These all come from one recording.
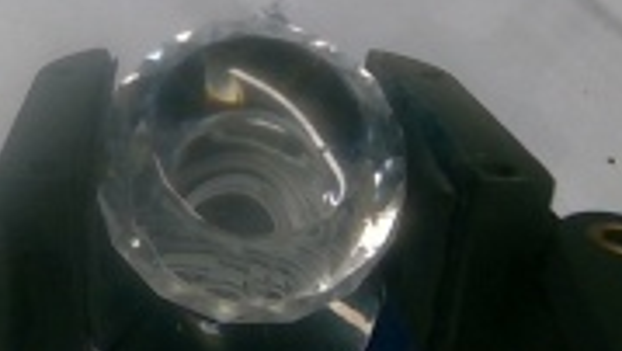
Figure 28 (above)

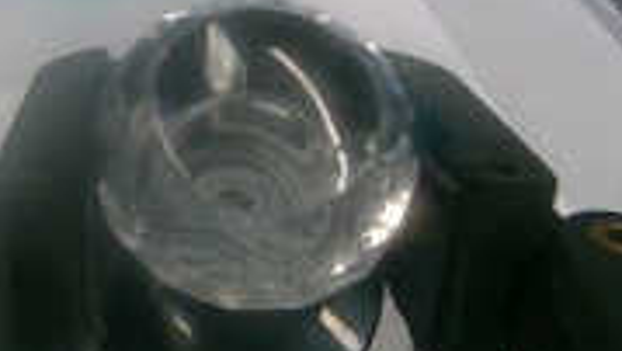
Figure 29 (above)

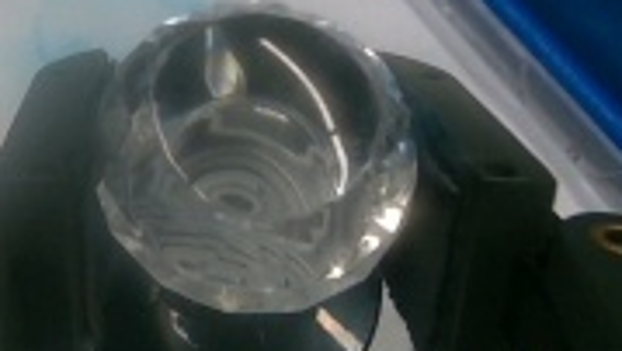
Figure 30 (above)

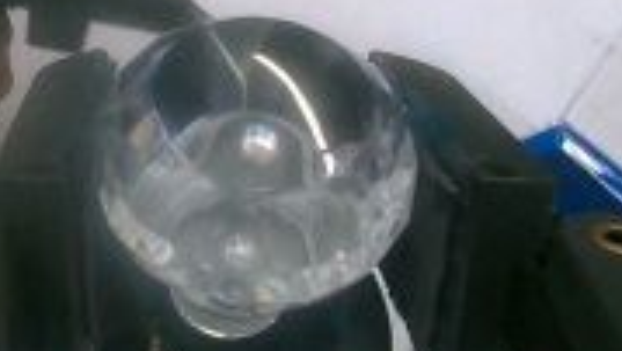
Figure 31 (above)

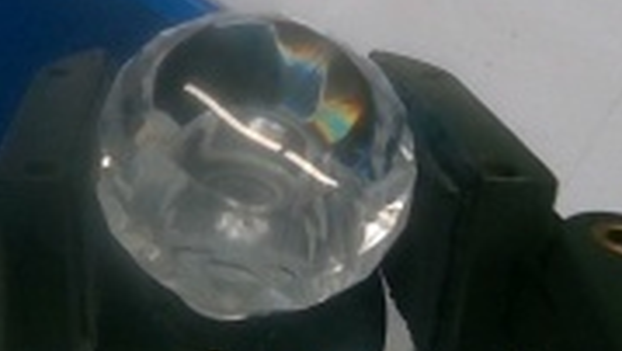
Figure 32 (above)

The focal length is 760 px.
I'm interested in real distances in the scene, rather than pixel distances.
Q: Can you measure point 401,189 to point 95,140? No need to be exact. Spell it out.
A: Three centimetres
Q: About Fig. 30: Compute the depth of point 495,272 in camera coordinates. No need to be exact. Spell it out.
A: Eight centimetres
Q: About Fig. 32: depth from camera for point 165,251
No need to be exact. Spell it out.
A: Eight centimetres
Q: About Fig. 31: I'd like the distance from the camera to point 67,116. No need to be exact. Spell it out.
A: Eight centimetres
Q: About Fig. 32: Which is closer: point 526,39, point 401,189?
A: Point 401,189
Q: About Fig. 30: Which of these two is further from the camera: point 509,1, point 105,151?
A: Point 509,1
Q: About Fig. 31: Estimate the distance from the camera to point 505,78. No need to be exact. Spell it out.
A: Thirty-five centimetres
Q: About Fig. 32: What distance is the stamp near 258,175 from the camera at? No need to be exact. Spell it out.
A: Eight centimetres
